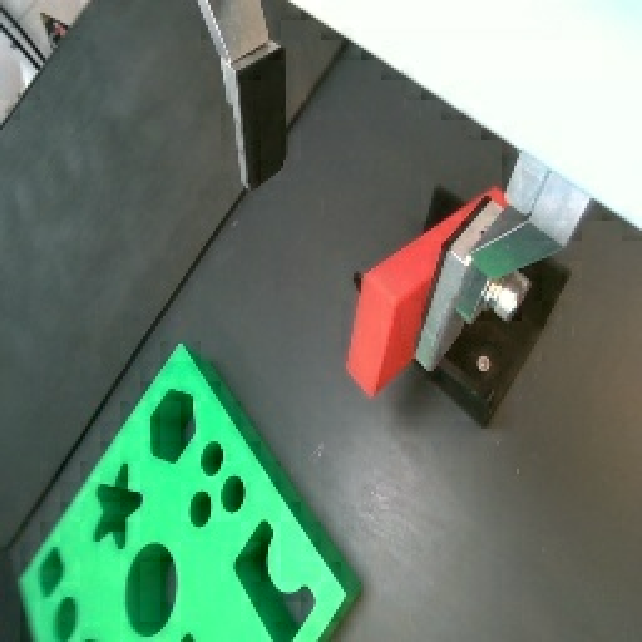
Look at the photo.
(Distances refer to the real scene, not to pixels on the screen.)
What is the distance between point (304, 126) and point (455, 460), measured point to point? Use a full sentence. Between point (304, 126) and point (455, 460), the distance is 13.0 inches.
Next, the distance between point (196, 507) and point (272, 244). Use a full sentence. The estimated distance from point (272, 244) to point (196, 507) is 8.7 inches.
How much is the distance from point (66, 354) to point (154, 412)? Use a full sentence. Point (66, 354) and point (154, 412) sit about 5.8 inches from each other.
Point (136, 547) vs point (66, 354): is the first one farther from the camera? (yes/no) No.
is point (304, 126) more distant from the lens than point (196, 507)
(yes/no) Yes.
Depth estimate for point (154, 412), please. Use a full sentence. The z-distance from the camera to point (154, 412) is 14.7 inches.
